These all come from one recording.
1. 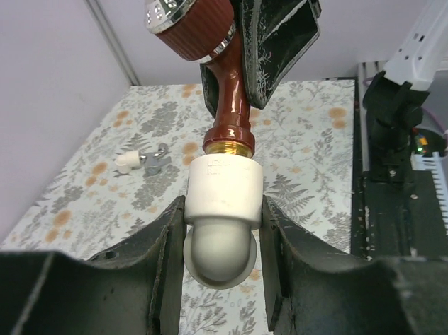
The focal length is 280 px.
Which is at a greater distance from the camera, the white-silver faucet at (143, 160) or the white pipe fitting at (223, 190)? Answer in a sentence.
Between the white-silver faucet at (143, 160) and the white pipe fitting at (223, 190), the greater distance from the camera belongs to the white-silver faucet.
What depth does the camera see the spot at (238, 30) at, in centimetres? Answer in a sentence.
The spot at (238, 30) is at a depth of 14.5 cm.
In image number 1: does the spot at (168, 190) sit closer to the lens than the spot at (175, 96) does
yep
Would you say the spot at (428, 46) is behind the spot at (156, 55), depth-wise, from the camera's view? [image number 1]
nope
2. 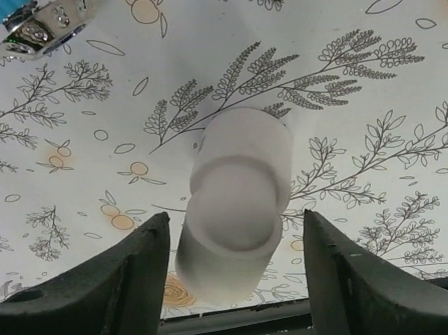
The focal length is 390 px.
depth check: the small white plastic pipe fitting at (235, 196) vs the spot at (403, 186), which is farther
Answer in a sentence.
Looking at the small white plastic pipe fitting at (235, 196) and the spot at (403, 186), the one further back is the spot at (403, 186).
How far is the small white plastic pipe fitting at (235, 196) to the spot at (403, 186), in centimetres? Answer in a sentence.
The real-world distance between the small white plastic pipe fitting at (235, 196) and the spot at (403, 186) is approximately 8.5 cm.
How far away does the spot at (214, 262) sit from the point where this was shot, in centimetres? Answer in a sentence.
In this image, the depth of the spot at (214, 262) is roughly 11.7 cm.
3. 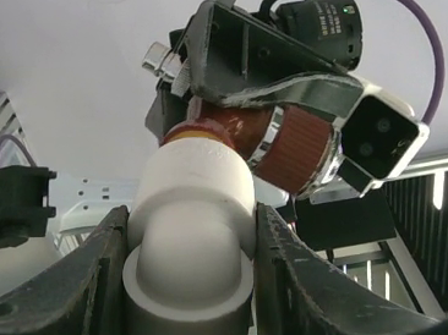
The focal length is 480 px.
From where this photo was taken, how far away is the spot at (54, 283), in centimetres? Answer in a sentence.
In camera coordinates, the spot at (54, 283) has a depth of 8.2 cm.
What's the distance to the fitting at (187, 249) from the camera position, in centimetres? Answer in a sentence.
From the lens, the fitting at (187, 249) is about 10.1 cm away.
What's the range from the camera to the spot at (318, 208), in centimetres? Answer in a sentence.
Seen from the camera, the spot at (318, 208) lies at a depth of 107.5 cm.
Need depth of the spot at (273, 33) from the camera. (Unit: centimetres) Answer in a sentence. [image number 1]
The distance from the camera to the spot at (273, 33) is 16.1 cm.
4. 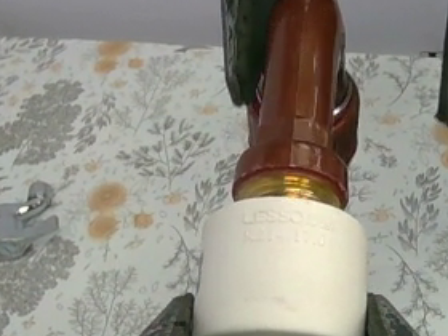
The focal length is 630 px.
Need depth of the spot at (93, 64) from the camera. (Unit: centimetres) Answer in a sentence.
The spot at (93, 64) appears at a camera distance of 83.1 cm.
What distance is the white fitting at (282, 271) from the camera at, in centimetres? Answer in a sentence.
The depth of the white fitting at (282, 271) is 11.9 cm.
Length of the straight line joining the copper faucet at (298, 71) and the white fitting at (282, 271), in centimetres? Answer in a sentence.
From the copper faucet at (298, 71) to the white fitting at (282, 271) it is 5.6 cm.
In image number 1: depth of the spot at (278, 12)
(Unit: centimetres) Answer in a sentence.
Measured from the camera, the spot at (278, 12) is 16.4 cm away.
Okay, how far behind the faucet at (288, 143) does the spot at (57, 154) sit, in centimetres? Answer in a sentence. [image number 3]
Seen from the camera, the spot at (57, 154) lies further off than the faucet at (288, 143) by about 67.8 cm.
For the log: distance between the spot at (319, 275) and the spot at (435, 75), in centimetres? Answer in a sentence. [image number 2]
Going straight from the spot at (319, 275) to the spot at (435, 75) covers 8.0 cm.
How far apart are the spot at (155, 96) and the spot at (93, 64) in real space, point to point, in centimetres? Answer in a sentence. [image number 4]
The spot at (155, 96) and the spot at (93, 64) sit about 12.2 cm from each other.
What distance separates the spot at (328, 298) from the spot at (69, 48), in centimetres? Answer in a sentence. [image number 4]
Measured in 3D, the distance from the spot at (328, 298) to the spot at (69, 48) is 80.1 cm.
